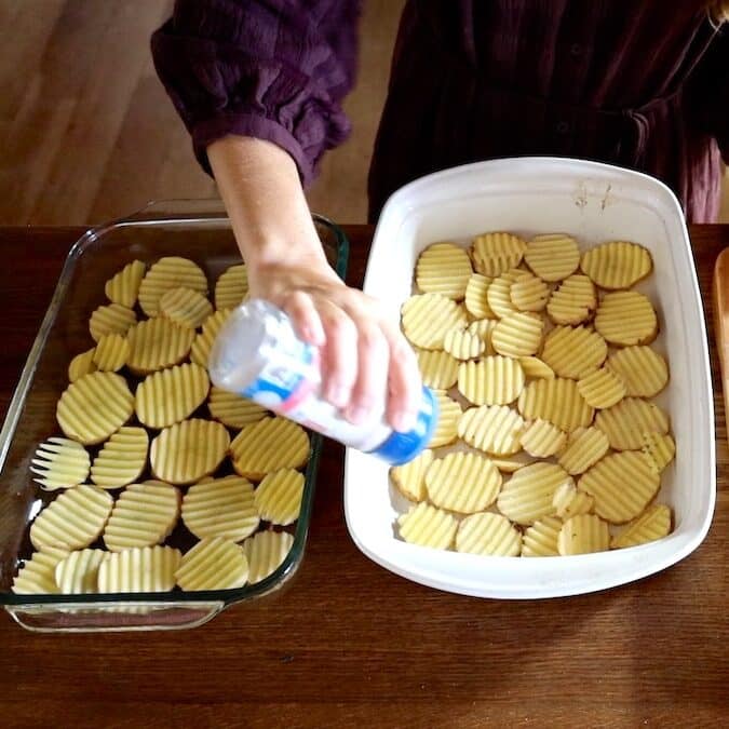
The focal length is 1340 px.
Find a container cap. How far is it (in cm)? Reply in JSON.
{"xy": [414, 436], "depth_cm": 84.5}
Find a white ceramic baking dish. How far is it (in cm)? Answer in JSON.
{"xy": [682, 339], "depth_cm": 103.0}
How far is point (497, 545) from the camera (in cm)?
97.7
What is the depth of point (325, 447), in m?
1.02
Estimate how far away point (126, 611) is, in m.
0.93
